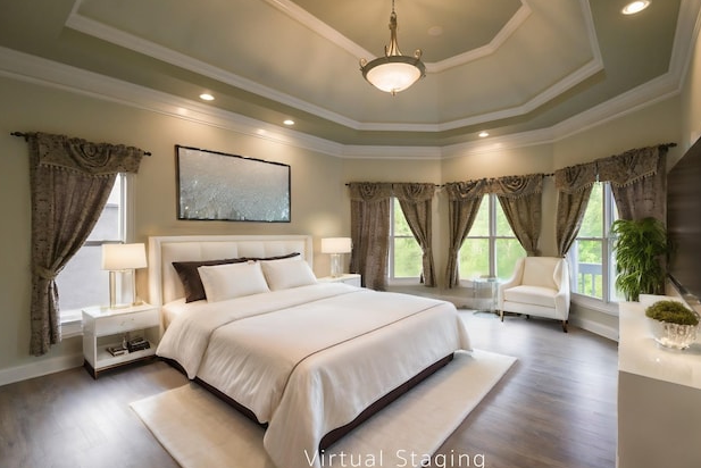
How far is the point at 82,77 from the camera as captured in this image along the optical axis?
10.2 feet

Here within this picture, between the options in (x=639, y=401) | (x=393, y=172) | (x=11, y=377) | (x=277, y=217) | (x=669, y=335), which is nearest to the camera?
(x=639, y=401)

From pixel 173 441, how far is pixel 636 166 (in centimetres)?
495

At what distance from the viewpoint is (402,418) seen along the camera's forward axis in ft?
7.59

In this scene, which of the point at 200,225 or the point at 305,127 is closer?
the point at 200,225

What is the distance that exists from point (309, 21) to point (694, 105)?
11.2ft

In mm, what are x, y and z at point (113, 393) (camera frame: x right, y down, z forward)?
(-1952, 1313, 2702)

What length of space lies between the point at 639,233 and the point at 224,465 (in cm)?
410

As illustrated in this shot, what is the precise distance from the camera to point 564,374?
3.01 metres

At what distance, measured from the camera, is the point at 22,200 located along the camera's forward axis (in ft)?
9.48

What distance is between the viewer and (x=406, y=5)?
3.06m

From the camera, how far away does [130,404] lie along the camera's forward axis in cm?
252

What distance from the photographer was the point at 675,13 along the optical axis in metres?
2.32

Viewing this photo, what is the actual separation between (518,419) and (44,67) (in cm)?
486

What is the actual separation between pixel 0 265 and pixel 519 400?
4.44 metres

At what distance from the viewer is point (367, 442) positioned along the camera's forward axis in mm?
2065

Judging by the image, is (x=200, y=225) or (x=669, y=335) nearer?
(x=669, y=335)

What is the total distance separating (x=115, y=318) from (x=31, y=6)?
2.47 metres

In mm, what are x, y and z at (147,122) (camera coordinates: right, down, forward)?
(-2202, -1213, 3571)

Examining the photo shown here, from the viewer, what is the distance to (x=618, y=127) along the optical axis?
12.7 ft

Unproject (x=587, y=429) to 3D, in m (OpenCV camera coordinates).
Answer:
(1.60, 1.32, 2.18)

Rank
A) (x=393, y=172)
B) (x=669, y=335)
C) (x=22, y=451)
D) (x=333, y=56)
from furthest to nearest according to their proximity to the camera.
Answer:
(x=393, y=172), (x=333, y=56), (x=22, y=451), (x=669, y=335)
